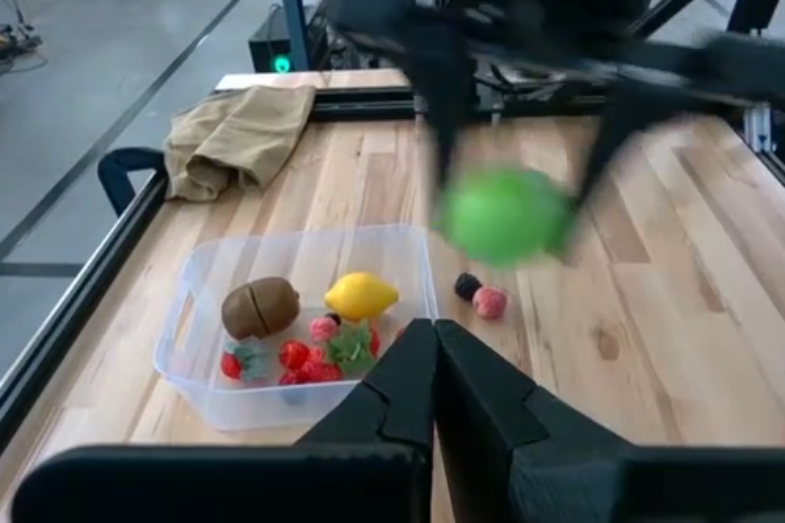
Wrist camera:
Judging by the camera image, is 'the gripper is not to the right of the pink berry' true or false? True
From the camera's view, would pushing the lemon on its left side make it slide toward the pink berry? Yes
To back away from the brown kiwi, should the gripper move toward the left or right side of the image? Right
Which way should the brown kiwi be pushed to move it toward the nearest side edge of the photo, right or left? Left
